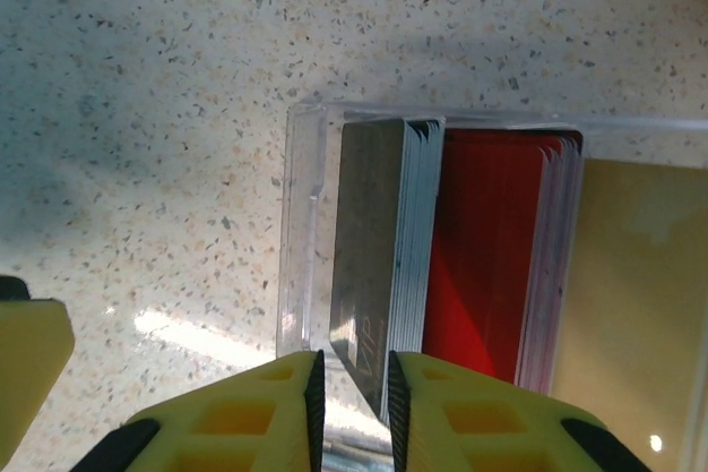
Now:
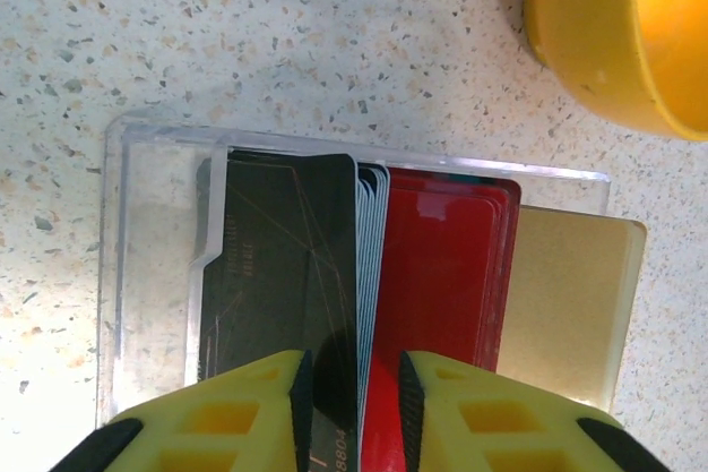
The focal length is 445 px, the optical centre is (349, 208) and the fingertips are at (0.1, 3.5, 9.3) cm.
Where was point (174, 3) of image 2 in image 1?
[352, 26]
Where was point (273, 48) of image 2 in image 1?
[427, 45]
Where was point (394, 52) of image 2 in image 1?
[546, 29]
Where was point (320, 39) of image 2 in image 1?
[469, 30]
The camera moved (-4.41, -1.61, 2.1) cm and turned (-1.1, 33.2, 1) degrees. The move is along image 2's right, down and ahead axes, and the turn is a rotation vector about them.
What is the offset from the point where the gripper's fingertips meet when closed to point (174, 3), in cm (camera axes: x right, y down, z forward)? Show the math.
Same point in image 1: (352, 26)
Lens distortion: small
Without the rotation = (352, 26) rotated by (1.1, -33.2, -1) degrees = (56, -18)
Disparity in x = 56 − 174 = -118 px
Pixels from centre = 56 − 349 = -293 px
Depth = (focal length × move right − pixels from centre × move ahead) ÷ disparity = (445 × (-4.41) − (-293) × 2.1) ÷ (-118) = (-1962.45 − (-615.3)) ÷ (-118) = -1347.15 ÷ (-118) = 11.4 cm
Right of the camera = (x − centre x) × depth ÷ focal length = (174 − 349) × 11.4 ÷ 445 = -4.5 cm
Down from the camera = (y − centre y) × depth ÷ focal length = (3 − 208) × 11.4 ÷ 445 = -5.3 cm
From the fingertips = (right, down, depth) − fingertips = (-4.5, -5.3, 11.4) − (0.1, 3.5, 9.3) = (-4.6, -8.8, 2.1) cm
Is that point where the fingertips would close? no
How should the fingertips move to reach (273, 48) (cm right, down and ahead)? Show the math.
Same point in image 1: (427, 45)
Lens distortion: small
Without the rotation = (427, 45) rotated by (1.1, -33.2, -1) degrees = (154, 23)
Disparity in x = 154 − 273 = -119 px
Pixels from centre = 154 − 349 = -195 px
Depth = (focal length × move right − pixels from centre × move ahead) ÷ disparity = (445 × (-4.41) − (-195) × 2.1) ÷ (-119) = (-1962.45 − (-409.5)) ÷ (-119) = -1552.95 ÷ (-119) = 13.1 cm
Right of the camera = (x − centre x) × depth ÷ focal length = (273 − 349) × 13.1 ÷ 445 = -2.2 cm
Down from the camera = (y − centre y) × depth ÷ focal length = (48 − 208) × 13.1 ÷ 445 = -4.7 cm
From the fingertips = (right, down, depth) − fingertips = (-2.2, -4.7, 13.1) − (0.1, 3.5, 9.3) = (-2.3, -8.2, 3.8) cm
Is that point where the fingertips would close? no
